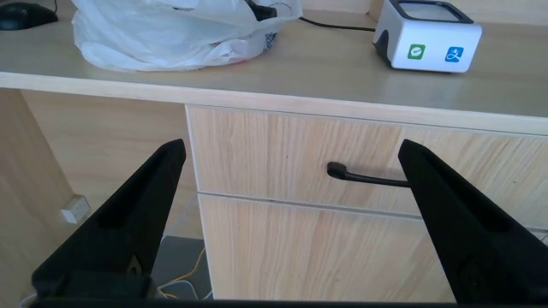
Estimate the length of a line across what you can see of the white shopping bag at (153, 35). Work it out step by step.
True span ≈ 24.0 cm
Edge pixels: (74, 35), (276, 35)
Apparent span = 276 - 74 = 202 px
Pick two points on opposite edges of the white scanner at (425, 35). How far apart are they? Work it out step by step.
True span ≈ 12.9 cm
Edge pixels: (375, 32), (480, 39)
Apparent span = √((480 - 375)² + (39 - 32)²) = 105 px
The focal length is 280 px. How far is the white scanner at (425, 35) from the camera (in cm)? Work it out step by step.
Depth = focal length × true span / apparent span = 280 × 12.9 / 105 = 34.4 cm
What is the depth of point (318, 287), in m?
0.498
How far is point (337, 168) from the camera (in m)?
0.323
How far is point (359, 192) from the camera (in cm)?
35.6
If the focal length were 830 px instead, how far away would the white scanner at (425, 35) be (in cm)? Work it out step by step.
Depth = focal length × true span / apparent span = 830 × 12.9 / 105 = 102.0 cm
